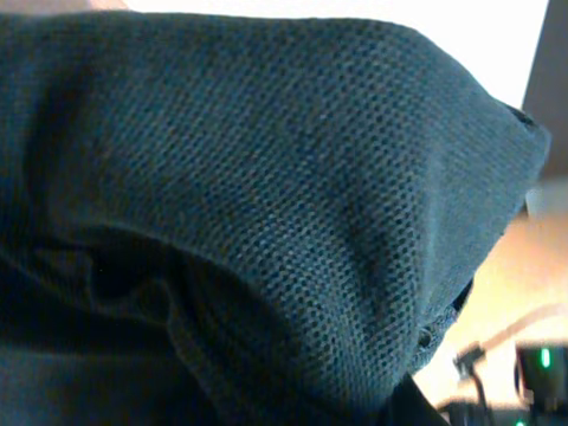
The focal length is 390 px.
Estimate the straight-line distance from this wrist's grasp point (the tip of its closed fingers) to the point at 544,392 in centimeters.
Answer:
46.6

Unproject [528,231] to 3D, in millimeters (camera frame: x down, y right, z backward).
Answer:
(51, 675, -997)

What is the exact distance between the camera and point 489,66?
42.3cm

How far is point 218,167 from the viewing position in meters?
0.062

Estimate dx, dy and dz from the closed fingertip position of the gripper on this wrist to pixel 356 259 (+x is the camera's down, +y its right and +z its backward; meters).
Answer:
(-0.026, 0.004, 0.032)

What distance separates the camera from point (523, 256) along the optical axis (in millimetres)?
985

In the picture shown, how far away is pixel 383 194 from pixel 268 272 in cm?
2.2

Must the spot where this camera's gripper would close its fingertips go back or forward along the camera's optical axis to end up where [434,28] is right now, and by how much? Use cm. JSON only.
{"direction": "forward", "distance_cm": 27.8}

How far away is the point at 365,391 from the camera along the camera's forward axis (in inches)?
2.43

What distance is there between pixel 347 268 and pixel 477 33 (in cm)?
41.5

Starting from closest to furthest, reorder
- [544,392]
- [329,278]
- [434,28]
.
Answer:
[329,278] < [434,28] < [544,392]

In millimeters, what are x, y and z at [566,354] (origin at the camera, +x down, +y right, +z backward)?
(169, 337, -425)

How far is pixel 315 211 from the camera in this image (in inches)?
2.44

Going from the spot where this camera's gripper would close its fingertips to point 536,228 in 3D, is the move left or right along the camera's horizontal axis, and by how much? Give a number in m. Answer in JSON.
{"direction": "right", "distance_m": 0.686}

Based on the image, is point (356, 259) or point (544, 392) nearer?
point (356, 259)

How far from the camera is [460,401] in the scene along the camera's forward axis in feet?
1.478

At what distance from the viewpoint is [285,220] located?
6.2cm

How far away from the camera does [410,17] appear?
1.179 feet

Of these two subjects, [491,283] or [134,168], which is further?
[491,283]

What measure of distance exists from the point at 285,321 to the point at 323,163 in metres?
0.025

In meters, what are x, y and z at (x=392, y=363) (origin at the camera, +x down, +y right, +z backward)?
(0.025, 0.018, -0.062)

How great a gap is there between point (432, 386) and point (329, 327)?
0.591 meters

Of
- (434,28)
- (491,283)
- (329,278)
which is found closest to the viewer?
(329,278)

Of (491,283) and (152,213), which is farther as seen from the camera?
(491,283)

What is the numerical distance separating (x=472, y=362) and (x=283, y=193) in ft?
1.789

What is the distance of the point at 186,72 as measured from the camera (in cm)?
6.1

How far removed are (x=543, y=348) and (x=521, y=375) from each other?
0.141 ft
